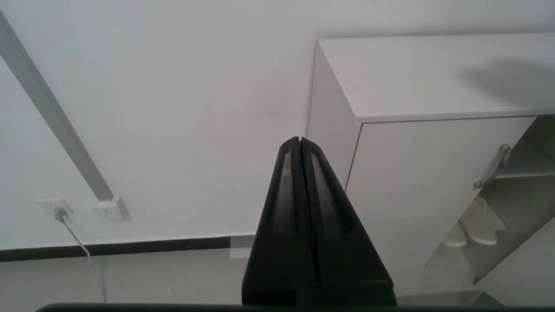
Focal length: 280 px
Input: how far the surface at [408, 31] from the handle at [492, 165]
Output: ~29.4 cm
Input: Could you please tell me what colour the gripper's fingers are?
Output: Black
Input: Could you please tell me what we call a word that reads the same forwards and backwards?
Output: A palindrome
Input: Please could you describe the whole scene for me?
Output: A dark gripper points into a room with a plain wall and a pale floor. On the right is a low cabinet with an open section where some light-coloured footwear can be seen. On the left, a cable is plugged into a wall socket near the floor.
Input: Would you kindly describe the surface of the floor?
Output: The floor looks smooth and slightly shiny, with a pale finish.
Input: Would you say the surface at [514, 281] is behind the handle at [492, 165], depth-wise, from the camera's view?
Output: yes
